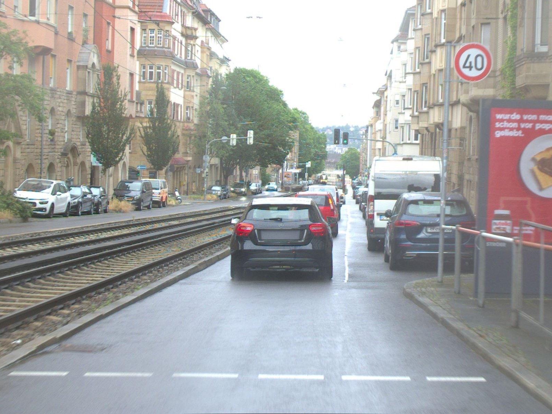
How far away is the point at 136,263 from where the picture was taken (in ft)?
79.1

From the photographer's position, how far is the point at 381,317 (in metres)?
13.7

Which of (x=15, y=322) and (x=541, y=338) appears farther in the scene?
(x=15, y=322)

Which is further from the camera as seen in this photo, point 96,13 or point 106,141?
point 96,13

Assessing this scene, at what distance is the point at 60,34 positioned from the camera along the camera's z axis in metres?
64.9

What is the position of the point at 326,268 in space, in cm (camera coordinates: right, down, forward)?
(85, 104, 2004)

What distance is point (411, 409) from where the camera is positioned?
318 inches

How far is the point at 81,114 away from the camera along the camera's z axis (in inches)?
2937

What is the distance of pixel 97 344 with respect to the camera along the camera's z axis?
1156 cm

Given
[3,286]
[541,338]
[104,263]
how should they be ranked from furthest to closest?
1. [104,263]
2. [3,286]
3. [541,338]

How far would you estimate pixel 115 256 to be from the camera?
82.9ft

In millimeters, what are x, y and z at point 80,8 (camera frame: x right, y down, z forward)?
(-12230, -12360, 74133)

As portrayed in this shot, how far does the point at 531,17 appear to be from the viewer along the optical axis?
34883 millimetres

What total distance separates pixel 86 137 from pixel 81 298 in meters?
59.1

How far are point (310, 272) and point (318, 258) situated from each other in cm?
27

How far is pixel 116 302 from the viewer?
584 inches

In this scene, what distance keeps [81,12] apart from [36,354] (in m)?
65.8

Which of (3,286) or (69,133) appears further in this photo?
(69,133)

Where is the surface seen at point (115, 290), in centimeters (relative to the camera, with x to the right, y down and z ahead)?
(-238, 123, 1751)

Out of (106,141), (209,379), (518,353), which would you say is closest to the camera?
(209,379)

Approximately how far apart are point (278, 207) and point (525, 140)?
18.7 ft

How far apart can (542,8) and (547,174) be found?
19.1 m

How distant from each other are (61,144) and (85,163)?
611 centimetres
